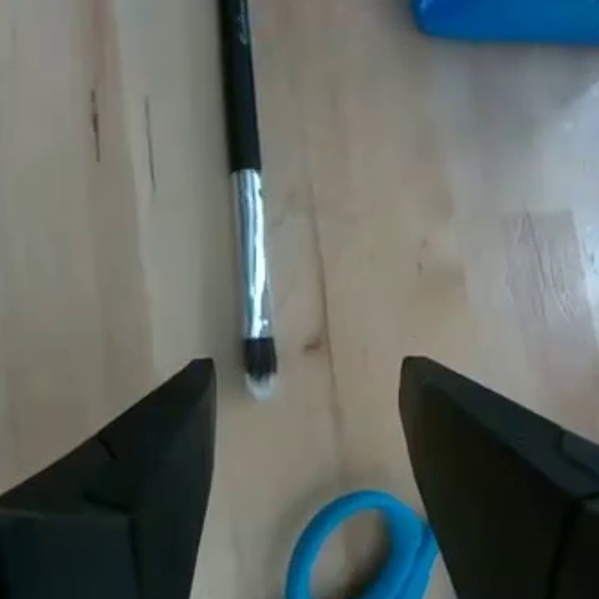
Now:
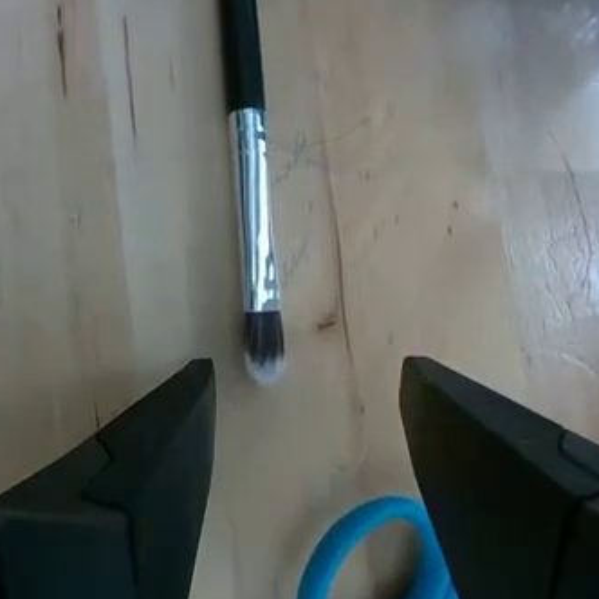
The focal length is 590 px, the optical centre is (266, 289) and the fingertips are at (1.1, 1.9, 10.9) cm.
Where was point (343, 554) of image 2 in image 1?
[324, 537]
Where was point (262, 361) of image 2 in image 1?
[258, 379]
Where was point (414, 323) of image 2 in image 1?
[387, 345]
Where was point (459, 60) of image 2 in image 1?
[428, 119]
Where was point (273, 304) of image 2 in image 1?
[267, 331]
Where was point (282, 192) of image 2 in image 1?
[275, 236]
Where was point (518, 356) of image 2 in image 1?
[478, 371]
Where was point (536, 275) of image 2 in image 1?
[495, 302]
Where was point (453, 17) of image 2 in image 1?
[425, 82]
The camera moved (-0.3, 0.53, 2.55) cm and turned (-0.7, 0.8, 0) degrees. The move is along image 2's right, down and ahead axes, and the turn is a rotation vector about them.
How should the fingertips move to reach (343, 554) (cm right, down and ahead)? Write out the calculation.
In image 1: (324, 537)
Lens distortion: small
Without the rotation = (324, 537) rotated by (0.7, -0.8, 0) degrees = (315, 528)
Disparity in x = 315 − 343 = -28 px
Pixels from centre = 315 − 266 = 49 px
Depth = (focal length × move right − pixels from centre × move ahead) / disparity = (590 × (-0.3) − 49 × 2.55) / (-28) = (-177 − 124.95) / (-28) = -301.95 / (-28) = 10.8 cm
Right of the camera = (x − centre x) × depth / focal length = (343 − 266) × 10.8 / 590 = 1.4 cm
Down from the camera = (y − centre y) × depth / focal length = (554 − 289) × 10.8 / 590 = 4.9 cm
Offset = (right, down, depth) − fingertips = (1.4, 4.9, 10.8) − (1.1, 1.9, 10.9) = (0.3, 3.0, -0.1) cm
Between the fingers? no
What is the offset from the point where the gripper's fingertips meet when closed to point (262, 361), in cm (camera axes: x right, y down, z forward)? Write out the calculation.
In image 1: (258, 379)
Lens distortion: small
Without the rotation = (258, 379) rotated by (0.7, -0.8, 0) degrees = (250, 372)
Disparity in x = 250 − 262 = -12 px
Pixels from centre = 250 − 266 = -16 px
Depth = (focal length × move right − pixels from centre × move ahead) / disparity = (590 × (-0.3) − (-16) × 2.55) / (-12) = (-177 − (-40.8)) / (-12) = -136.2 / (-12) = 11.3 cm
Right of the camera = (x − centre x) × depth / focal length = (262 − 266) × 11.3 / 590 = -0.1 cm
Down from the camera = (y − centre y) × depth / focal length = (361 − 289) × 11.3 / 590 = 1.4 cm
Offset = (right, down, depth) − fingertips = (-0.1, 1.4, 11.3) − (1.1, 1.9, 10.9) = (-1.2, -0.5, 0.4) cm
Between the fingers? maybe
